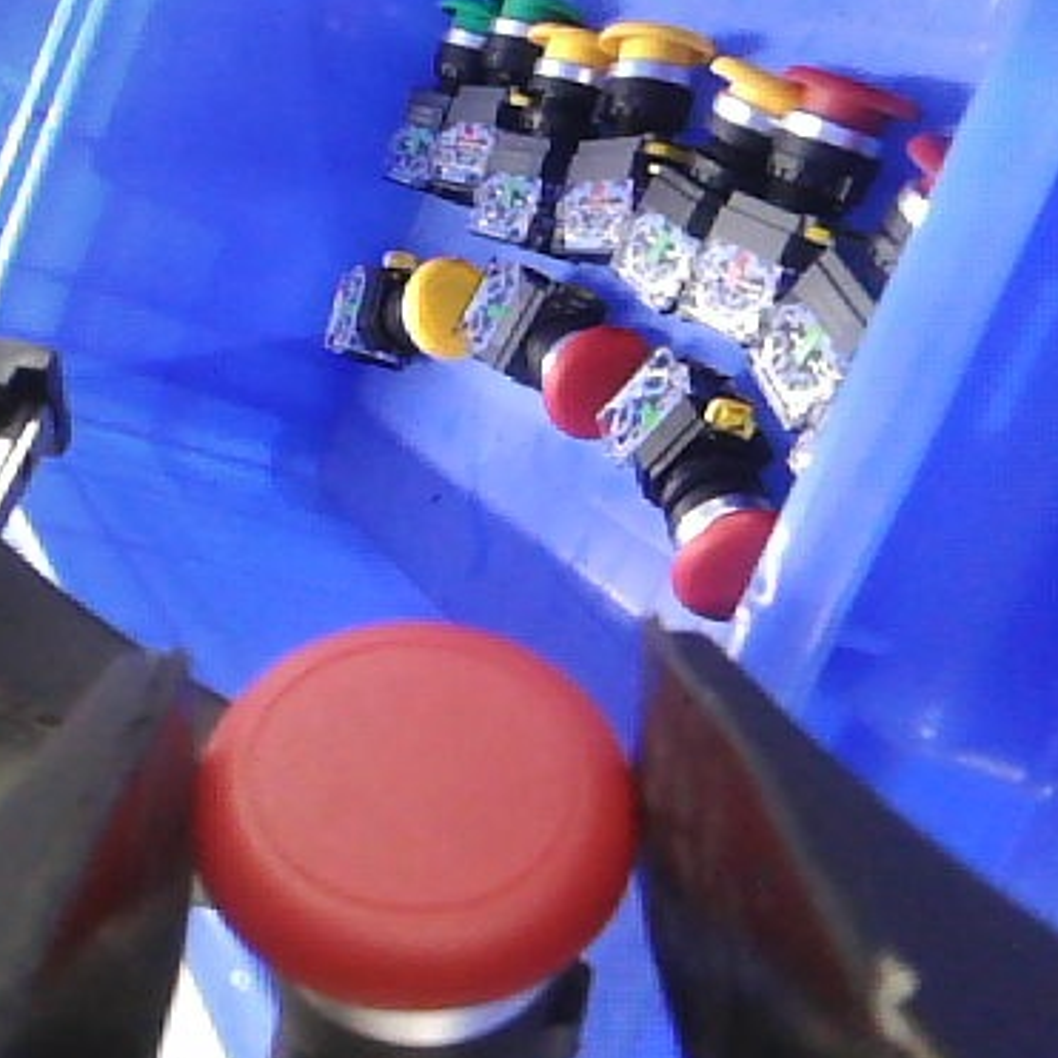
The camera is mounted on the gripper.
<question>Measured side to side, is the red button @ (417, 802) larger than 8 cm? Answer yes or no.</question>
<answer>No.</answer>
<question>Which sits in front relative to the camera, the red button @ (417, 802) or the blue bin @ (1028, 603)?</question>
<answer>The red button.</answer>
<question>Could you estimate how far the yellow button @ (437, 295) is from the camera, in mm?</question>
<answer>Approx. 492 mm.</answer>
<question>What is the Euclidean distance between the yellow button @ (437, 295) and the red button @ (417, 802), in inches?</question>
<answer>Approx. 15.4 in.</answer>
